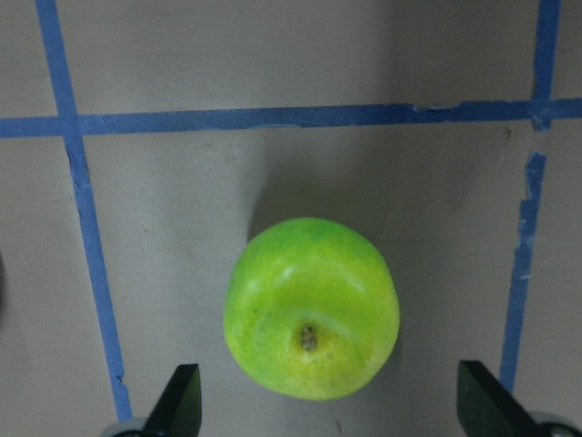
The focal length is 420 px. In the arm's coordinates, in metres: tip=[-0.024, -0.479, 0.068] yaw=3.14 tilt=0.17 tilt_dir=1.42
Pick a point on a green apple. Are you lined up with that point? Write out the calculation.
Green apple: at (310, 309)
Spot straight below the gripper: (324, 344)
Error right in the image ≈ -0.006 m
Error up in the image ≈ 0.016 m
Image right, in the arm's axes = (cos(yaw), sin(yaw)) = (cos(3.14), sin(3.14)) = (-1.000, 0.002)
Image up, in the arm's axes = (-sin(yaw), cos(yaw)) = (-0.002, -1.000)
Move = error right × image right + error up × image up = -0.006 × (-1.000, 0.002) + 0.016 × (-0.002, -1.000) = (0.006, -0.016) m
Goal = tip + move = (-0.024, -0.479) + (0.006, -0.016) = (-0.018, -0.495) m
Length of the move = √(0.006² + (-0.016)²) = 0.017 m
Lined up (within 0.02 m)? 0.017 < 0.02, so yes
